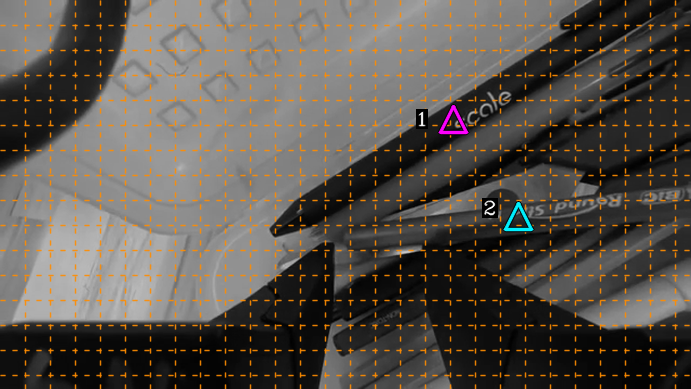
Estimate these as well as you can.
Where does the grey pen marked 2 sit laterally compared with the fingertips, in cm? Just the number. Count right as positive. 3.6
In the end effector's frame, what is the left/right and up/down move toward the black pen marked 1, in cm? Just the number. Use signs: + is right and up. [2.2, 4.2]
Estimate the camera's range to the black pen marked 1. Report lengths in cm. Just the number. 10.6
